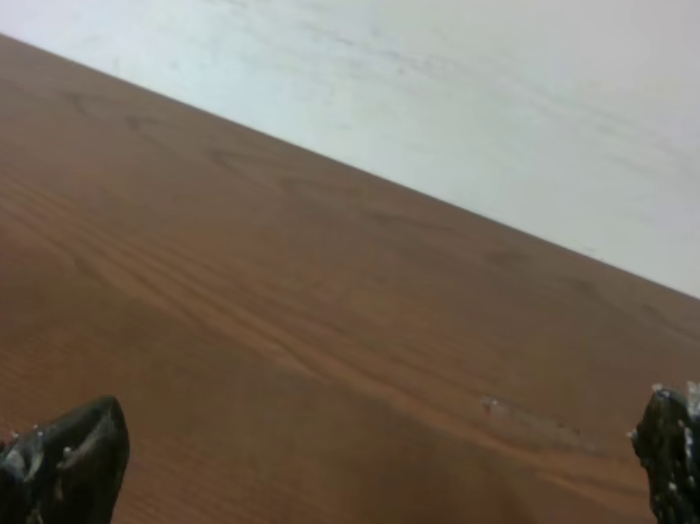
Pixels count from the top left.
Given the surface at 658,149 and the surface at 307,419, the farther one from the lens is the surface at 658,149.
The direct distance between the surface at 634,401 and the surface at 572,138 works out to 278 millimeters.
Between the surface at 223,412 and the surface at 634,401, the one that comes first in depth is the surface at 223,412.
